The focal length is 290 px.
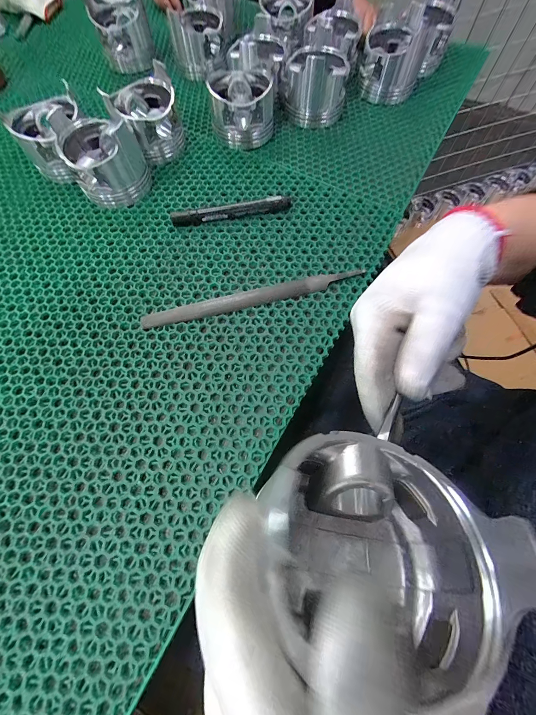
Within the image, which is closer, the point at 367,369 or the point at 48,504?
the point at 367,369

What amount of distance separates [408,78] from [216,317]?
50.0cm

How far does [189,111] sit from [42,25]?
39.6cm

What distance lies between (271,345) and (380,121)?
39.8cm

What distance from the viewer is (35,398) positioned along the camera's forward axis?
27.6 centimetres

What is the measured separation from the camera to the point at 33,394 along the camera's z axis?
0.908ft

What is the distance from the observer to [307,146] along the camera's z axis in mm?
404

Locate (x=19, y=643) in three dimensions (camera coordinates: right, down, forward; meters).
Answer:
(-0.182, 0.210, 0.210)

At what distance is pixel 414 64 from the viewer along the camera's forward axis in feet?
1.404

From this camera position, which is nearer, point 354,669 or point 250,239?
point 354,669

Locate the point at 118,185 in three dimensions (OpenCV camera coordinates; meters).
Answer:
(-0.185, -0.213, 0.356)

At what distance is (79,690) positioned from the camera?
199mm

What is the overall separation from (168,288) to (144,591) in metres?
0.275

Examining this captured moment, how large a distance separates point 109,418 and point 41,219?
28.3 centimetres

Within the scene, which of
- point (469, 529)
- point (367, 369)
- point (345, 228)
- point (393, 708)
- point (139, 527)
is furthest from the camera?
point (345, 228)

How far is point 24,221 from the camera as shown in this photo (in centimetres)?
35.9

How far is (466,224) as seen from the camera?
191 millimetres

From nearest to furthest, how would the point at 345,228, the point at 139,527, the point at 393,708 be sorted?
the point at 393,708 → the point at 139,527 → the point at 345,228

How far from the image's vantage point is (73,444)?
10.24 inches

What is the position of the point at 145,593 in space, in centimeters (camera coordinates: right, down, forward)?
(-9.3, 18.0, 21.9)

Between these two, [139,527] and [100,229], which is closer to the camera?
[139,527]

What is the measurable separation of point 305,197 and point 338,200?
42 millimetres

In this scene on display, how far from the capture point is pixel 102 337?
11.75 inches
